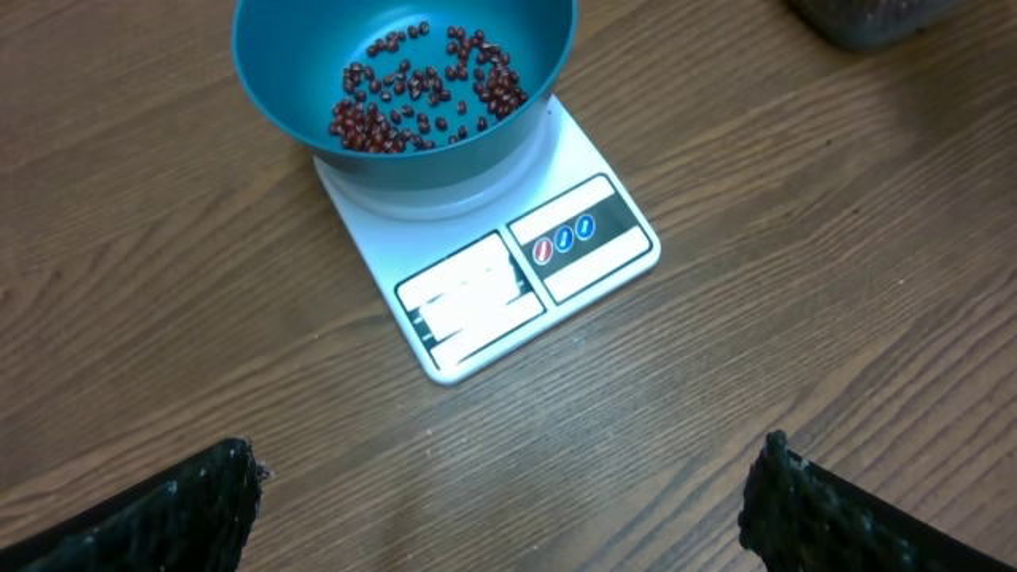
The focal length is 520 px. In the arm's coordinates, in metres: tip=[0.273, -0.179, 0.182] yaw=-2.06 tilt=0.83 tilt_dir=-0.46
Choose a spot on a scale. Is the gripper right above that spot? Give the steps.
Scale: at (496, 251)
Where the gripper would land: (517, 481)
Error right in the picture ≈ -0.013 m
Error up in the picture ≈ 0.122 m
Picture right, in the arm's axes = (cos(yaw), sin(yaw)) = (cos(-2.06), sin(-2.06)) = (-0.470, -0.883)
Picture up, in the arm's axes = (-sin(yaw), cos(yaw)) = (0.883, -0.470)
Move = error right × picture right + error up × picture up = -0.013 × (-0.470, -0.883) + 0.122 × (0.883, -0.470) = (0.114, -0.046) m
Target = tip + move = (0.273, -0.179) + (0.114, -0.046) = (0.387, -0.225) m
Length of the move = √(0.114² + (-0.046)²) = 0.123 m
Lined up (within 0.02 m)? 0.123 ≥ 0.02, so no
